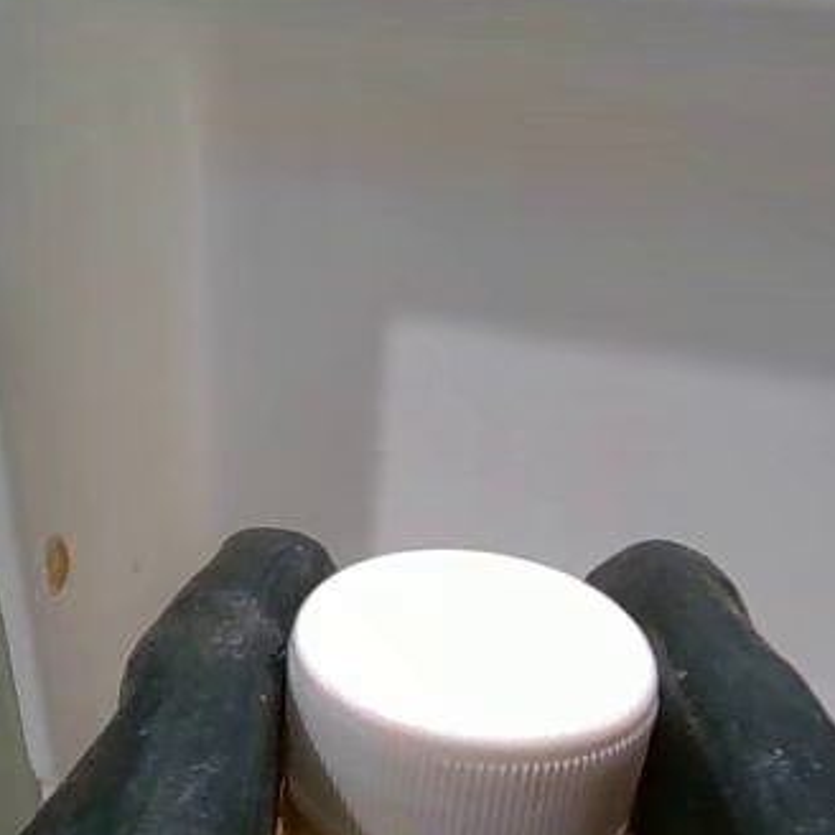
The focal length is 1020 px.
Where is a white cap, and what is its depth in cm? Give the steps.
Position in the image: (472, 688)
Edge pixels: (295, 703), (647, 739)
Size in the image = sqrt((647 - 295)^2 + (739 - 703)^2) = 354 px
True size ≈ 2.5 cm
Distance = focal length * true size / size in the image = 1020 * 2.5 / 354 = 7.2 cm
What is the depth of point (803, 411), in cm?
26.6
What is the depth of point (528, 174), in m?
0.255
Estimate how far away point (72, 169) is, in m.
0.243
